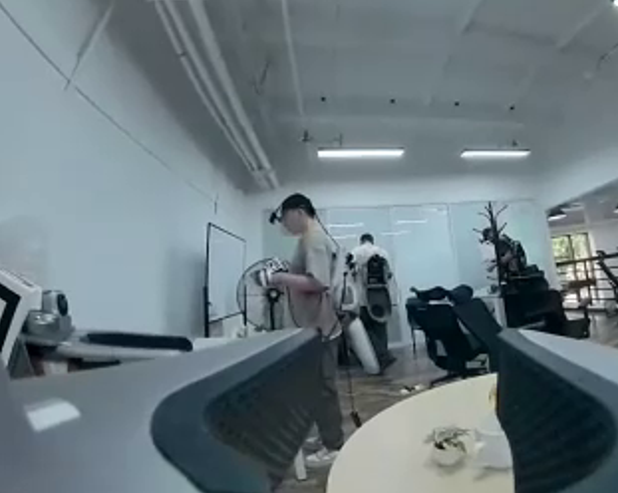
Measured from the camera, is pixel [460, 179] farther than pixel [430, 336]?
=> Yep.
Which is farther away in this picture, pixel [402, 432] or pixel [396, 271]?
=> Pixel [396, 271].
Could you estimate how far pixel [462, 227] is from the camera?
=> Approximately 15.5 ft.
